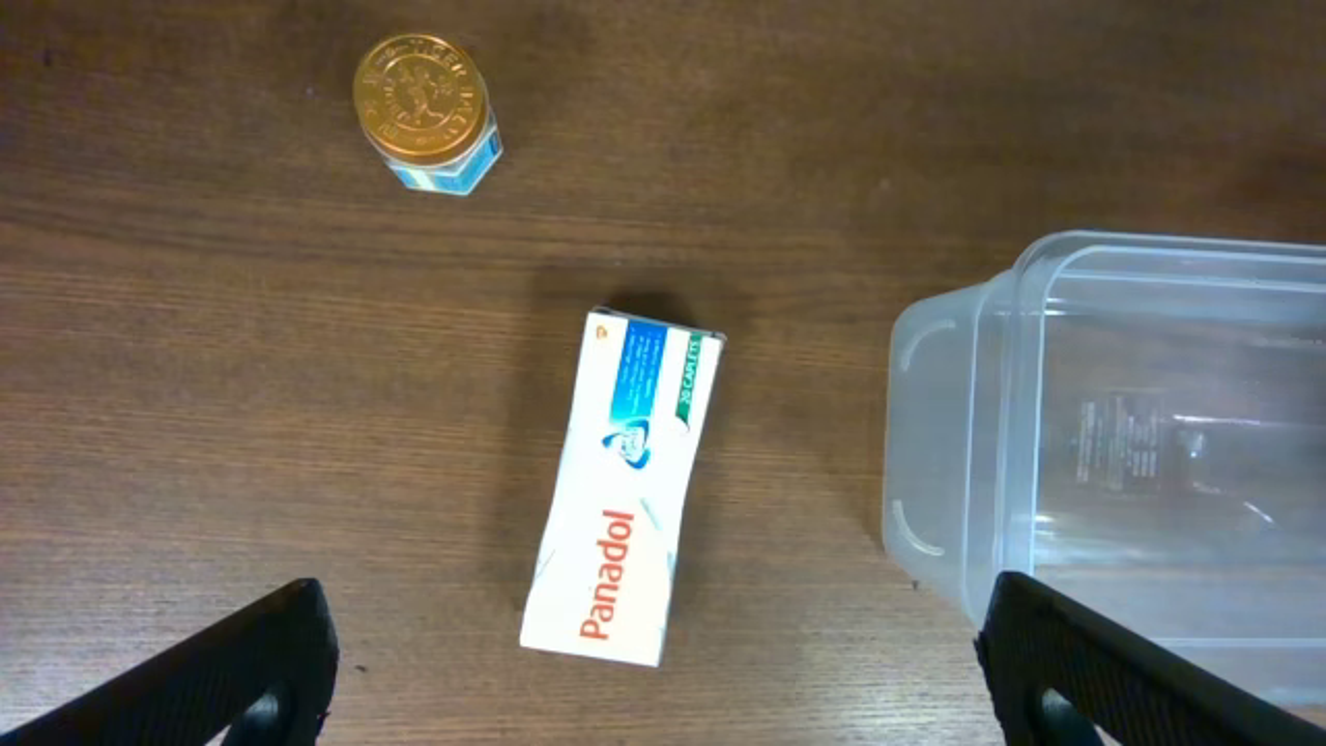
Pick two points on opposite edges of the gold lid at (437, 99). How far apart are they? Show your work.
Real size ≈ 3.9 cm
Edges: (355, 99), (485, 99)
Apparent size = 485 − 355 = 130 px
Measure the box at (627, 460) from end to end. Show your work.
Real size ≈ 11.9 cm
Edges: (588, 655), (655, 322)
Apparent size = √((655 − 588)² + (655 − 322)²) = 340 px
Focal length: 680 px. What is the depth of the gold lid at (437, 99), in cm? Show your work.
Distance from the camera = focal length × real size / apparent size = 680 × 3.9 / 130 = 20.4 cm
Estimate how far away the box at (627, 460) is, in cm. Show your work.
Distance from the camera = focal length × real size / apparent size = 680 × 11.9 / 340 = 23.8 cm
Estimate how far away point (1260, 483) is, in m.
0.308
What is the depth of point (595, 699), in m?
0.264
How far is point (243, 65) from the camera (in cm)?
24.6
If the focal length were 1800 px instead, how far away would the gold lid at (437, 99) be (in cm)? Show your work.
Distance from the camera = focal length × real size / apparent size = 1800 × 3.9 / 130 = 54.0 cm
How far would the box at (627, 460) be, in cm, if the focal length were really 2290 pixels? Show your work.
Distance from the camera = focal length × real size / apparent size = 2290 × 11.9 / 340 = 80.2 cm
